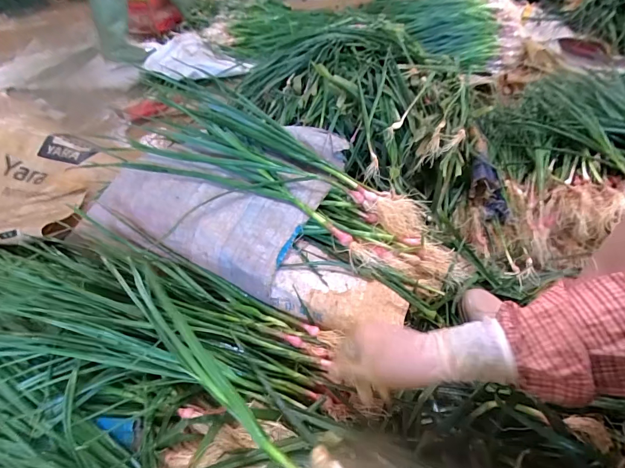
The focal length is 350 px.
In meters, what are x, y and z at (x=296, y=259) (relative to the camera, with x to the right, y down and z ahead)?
(-0.024, 0.039, 0.530)

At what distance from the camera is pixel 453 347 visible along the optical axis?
1.098 feet

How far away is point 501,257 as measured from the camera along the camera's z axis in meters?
0.690

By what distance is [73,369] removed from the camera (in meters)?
0.428

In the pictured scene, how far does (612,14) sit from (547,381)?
1.451 meters

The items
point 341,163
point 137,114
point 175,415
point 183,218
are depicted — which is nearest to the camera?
point 175,415

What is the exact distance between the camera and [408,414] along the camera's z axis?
0.445 meters

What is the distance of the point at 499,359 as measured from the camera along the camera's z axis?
317 millimetres

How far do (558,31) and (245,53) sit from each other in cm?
115.8

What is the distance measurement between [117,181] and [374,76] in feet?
1.783

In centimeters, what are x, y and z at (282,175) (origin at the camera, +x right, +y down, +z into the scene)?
(-5.0, -9.7, 58.3)

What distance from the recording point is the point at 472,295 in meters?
0.591

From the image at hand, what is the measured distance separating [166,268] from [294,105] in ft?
1.395

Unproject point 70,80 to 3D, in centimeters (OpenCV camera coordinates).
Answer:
(-97.2, -61.7, 140.9)

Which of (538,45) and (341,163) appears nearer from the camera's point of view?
(341,163)

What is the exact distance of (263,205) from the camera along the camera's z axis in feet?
1.835

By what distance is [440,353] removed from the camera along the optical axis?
337 millimetres

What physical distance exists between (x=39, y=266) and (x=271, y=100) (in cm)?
54.0

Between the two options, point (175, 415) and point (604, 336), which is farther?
point (175, 415)

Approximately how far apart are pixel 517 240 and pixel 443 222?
0.163 metres

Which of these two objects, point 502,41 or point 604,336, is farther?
point 502,41

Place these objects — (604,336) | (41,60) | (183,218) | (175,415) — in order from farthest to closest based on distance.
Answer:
(41,60) > (183,218) > (175,415) > (604,336)

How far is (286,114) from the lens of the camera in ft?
2.443
